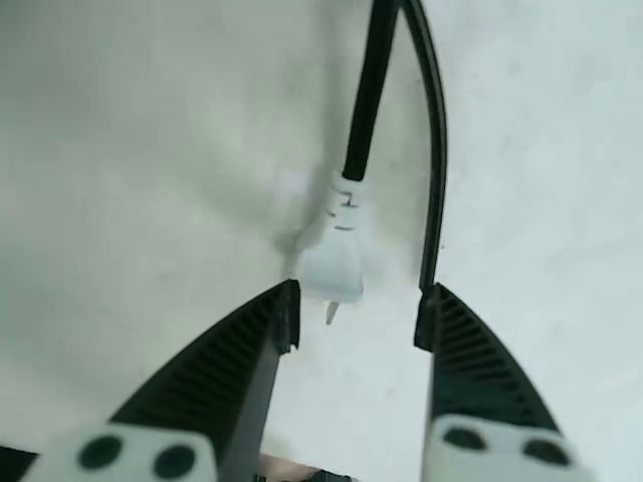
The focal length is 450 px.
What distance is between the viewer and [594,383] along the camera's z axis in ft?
0.556

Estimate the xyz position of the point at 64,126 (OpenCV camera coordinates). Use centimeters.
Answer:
(-7.0, -3.0, 11.9)

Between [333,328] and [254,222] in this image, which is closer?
[254,222]

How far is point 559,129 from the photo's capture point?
0.366 feet

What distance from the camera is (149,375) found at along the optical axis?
7.22 inches

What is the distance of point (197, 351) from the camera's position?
3.99 inches

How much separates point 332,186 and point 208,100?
0.038 meters

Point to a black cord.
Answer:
(367, 90)

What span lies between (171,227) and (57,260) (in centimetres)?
4.4

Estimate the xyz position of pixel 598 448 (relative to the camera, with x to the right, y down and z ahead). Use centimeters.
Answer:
(11.5, 9.0, 19.6)

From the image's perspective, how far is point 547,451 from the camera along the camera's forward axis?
0.074m

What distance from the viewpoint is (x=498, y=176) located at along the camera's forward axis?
12.0 cm

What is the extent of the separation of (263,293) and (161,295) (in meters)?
0.049

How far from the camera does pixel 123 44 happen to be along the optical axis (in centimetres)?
10.5

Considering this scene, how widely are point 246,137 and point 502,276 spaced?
87mm

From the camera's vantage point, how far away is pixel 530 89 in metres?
0.106

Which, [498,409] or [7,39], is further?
[7,39]

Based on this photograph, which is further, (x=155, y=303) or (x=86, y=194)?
(x=155, y=303)
